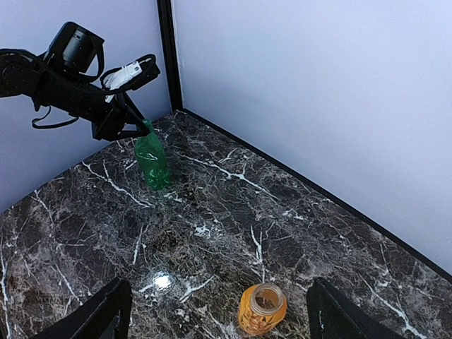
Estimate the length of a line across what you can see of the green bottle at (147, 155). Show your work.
Real size ≈ 5.6 cm
Edge pixels: (137, 160), (163, 150)
Size in pixels = √((163 - 137)² + (160 - 150)²) = 28 px
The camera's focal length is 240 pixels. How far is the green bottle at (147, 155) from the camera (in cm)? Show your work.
Depth = focal length × real size / size in pixels = 240 × 5.6 / 28 = 48.0 cm
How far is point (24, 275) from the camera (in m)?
0.35
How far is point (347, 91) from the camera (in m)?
0.38
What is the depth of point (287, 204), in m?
0.48
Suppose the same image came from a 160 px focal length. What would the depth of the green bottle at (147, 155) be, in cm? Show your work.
Depth = focal length × real size / size in pixels = 160 × 5.6 / 28 = 32.0 cm
